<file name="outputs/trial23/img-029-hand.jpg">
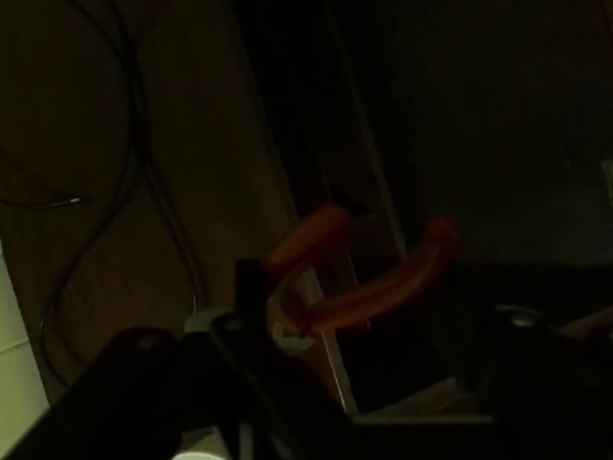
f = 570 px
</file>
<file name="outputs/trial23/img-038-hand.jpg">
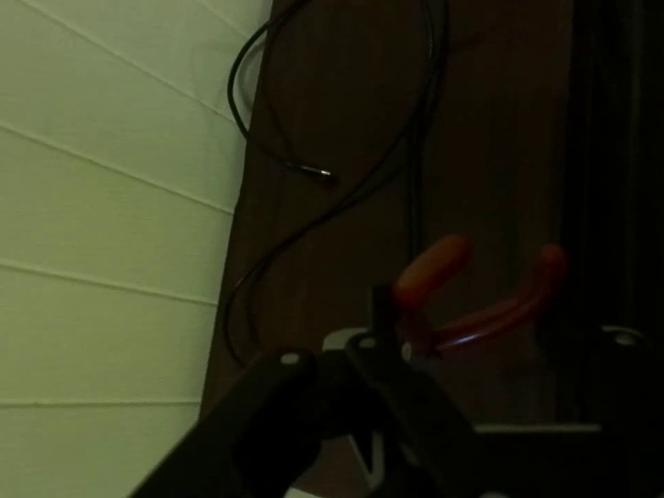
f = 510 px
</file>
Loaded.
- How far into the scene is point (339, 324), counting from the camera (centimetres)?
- It's roughly 35.0 cm from the lens.
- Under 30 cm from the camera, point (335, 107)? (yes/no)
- no
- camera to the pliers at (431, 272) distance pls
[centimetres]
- Depth: 15.0 cm.
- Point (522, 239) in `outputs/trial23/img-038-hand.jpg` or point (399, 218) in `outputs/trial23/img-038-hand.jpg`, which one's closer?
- Closer: point (522, 239) in `outputs/trial23/img-038-hand.jpg`
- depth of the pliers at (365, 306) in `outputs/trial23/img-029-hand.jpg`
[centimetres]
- Depth: 15.9 cm.
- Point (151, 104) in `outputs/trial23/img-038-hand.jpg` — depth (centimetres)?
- 40.7 cm or so.
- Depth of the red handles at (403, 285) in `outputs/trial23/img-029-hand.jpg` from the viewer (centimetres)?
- Around 15.8 cm.
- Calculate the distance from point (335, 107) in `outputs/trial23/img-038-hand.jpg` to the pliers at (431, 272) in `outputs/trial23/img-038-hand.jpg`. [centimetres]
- About 27.6 cm apart.
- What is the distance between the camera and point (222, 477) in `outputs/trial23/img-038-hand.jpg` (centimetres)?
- That's 8.3 cm.
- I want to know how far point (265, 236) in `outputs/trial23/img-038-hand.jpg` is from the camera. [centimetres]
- Depth: 41.3 cm.
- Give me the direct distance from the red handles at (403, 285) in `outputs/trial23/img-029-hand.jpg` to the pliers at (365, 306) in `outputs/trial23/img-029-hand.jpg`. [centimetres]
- 1.2 cm or so.
